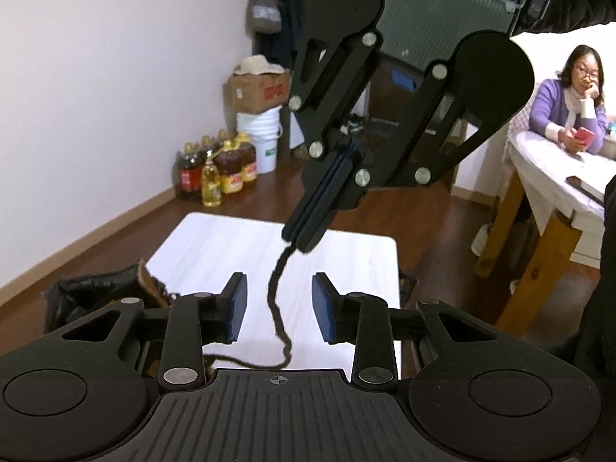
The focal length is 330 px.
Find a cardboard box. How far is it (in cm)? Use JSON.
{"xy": [253, 94], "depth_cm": 207.5}
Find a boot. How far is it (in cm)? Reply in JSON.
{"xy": [73, 298], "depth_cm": 23.9}
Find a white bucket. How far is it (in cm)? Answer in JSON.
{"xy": [263, 128], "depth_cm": 224.3}
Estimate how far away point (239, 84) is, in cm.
209.3
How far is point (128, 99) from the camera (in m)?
1.549
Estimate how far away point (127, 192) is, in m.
1.720
